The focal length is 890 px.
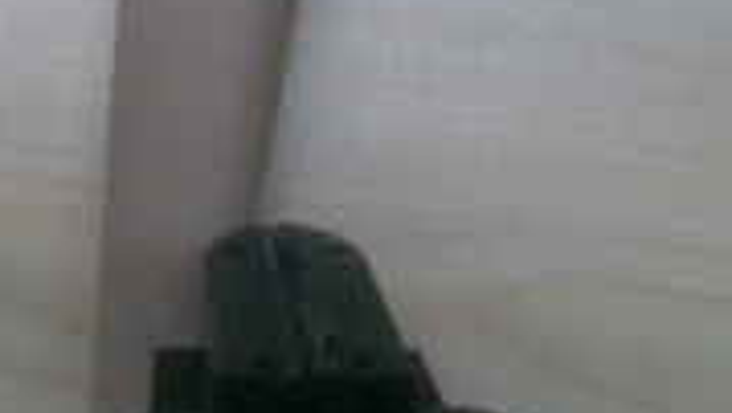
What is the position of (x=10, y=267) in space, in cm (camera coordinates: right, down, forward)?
(-5.0, 0.9, 11.9)

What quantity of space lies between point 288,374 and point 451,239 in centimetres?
5.7

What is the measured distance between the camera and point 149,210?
94 millimetres

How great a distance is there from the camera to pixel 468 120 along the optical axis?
0.422 feet

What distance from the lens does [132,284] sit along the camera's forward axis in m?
0.094

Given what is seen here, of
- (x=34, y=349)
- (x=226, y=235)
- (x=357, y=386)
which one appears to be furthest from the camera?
(x=34, y=349)

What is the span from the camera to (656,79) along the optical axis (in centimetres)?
13.3

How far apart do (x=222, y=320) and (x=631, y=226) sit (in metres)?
0.072

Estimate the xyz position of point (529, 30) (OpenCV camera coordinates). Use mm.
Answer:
(22, -24, 130)

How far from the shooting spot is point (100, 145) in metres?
0.121

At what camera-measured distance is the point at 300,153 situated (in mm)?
124

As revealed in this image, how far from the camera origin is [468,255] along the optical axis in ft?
0.423

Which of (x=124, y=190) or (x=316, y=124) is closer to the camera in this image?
(x=124, y=190)

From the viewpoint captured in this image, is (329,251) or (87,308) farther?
(87,308)

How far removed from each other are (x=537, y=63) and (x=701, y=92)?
0.075 ft

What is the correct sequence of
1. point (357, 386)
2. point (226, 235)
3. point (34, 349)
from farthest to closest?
1. point (34, 349)
2. point (226, 235)
3. point (357, 386)

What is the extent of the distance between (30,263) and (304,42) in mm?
49

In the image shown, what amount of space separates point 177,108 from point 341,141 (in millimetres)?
36

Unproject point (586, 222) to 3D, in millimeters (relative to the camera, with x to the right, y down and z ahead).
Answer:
(30, 2, 132)

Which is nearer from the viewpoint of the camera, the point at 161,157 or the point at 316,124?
the point at 161,157

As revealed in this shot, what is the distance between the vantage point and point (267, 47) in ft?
0.310

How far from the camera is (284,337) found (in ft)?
0.260
